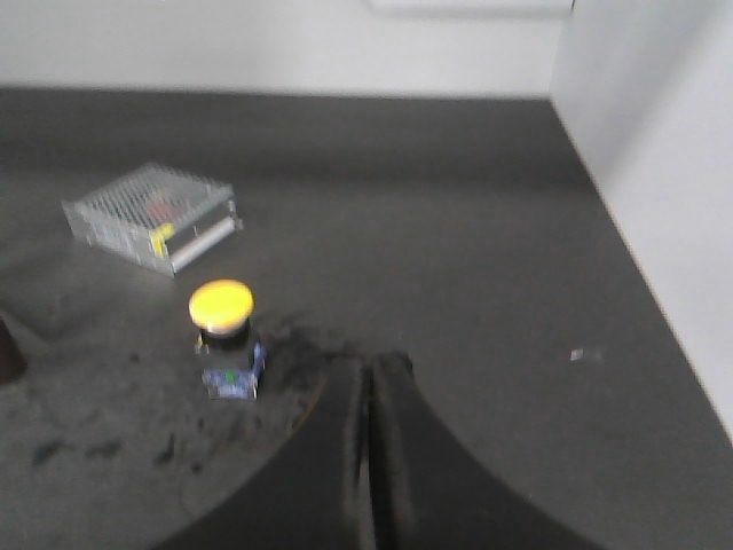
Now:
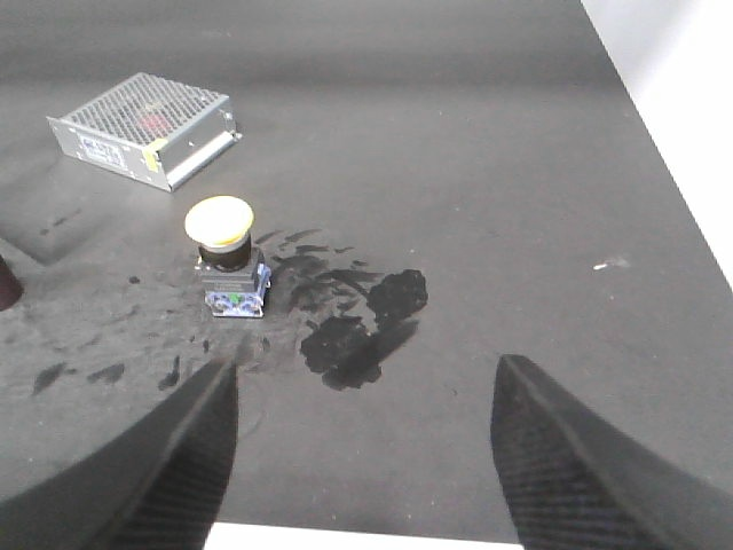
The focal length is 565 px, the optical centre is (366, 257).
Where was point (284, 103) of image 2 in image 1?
[283, 194]
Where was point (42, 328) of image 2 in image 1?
[44, 403]
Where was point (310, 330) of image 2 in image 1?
[301, 410]
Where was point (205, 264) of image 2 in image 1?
[204, 343]
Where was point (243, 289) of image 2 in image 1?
[239, 368]
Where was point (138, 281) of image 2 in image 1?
[137, 359]
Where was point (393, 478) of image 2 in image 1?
out of view
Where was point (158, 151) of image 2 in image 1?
[164, 237]
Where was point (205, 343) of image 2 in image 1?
[200, 421]
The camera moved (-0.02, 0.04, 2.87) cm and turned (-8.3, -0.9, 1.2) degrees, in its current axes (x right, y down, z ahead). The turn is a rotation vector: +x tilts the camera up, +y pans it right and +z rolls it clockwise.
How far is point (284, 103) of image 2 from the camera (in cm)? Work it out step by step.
In image 1: (283, 194)
Lens distortion: small
With the camera's turn undone = (283, 194) rotated by (8.3, 0.9, -1.2) degrees = (288, 111)
Disparity in y = 111 − 103 = 8 px, too small to triangulate
Estimated depth ≈ 57.2 cm
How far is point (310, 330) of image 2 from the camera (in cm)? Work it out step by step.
In image 1: (301, 410)
Lens distortion: small
With the camera's turn undone = (301, 410) rotated by (8.3, 0.9, -1.2) degrees = (314, 326)
Disparity in x = 314 − 310 = 4 px, too small to triangulate
Estimated depth ≈ 36.0 cm
